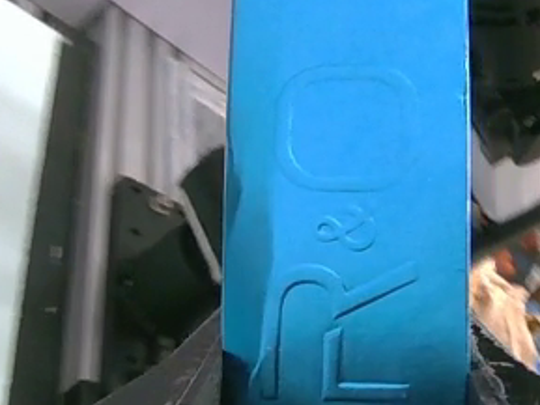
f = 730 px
> Tell me the distance from the viewpoint to pixel column 445, row 282. (Unit: centimeters) Round it.
That's 11 centimetres.
> Of pixel column 81, row 198 and pixel column 286, row 99, which has the smaller depth?
Pixel column 286, row 99, I think.
> So is pixel column 447, row 316 further from the camera than 5 centimetres, would you say?
Yes
> What's the distance to pixel column 339, row 86 from the camera position in centimeters? Round it.
About 12 centimetres.
> How far is pixel column 337, row 15 from where the picture was taken in centimeters? Round it.
The camera is 12 centimetres from pixel column 337, row 15.
